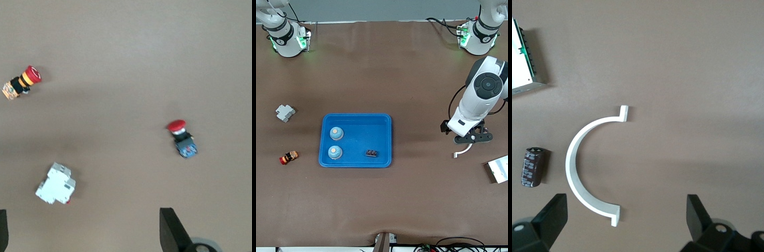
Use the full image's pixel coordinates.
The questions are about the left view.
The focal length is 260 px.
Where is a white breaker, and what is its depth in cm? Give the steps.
Position in the image: (55, 184)
Opposite edges: (48, 202), (69, 168)
Size in pixels = sqrt((69 - 48)^2 + (202 - 168)^2) = 40 px
True size ≈ 8.6 cm
Depth = focal length * true size / size in pixels = 260 * 8.6 / 40 = 55.9 cm
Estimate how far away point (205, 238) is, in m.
0.622
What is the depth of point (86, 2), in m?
0.511
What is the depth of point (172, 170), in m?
0.585
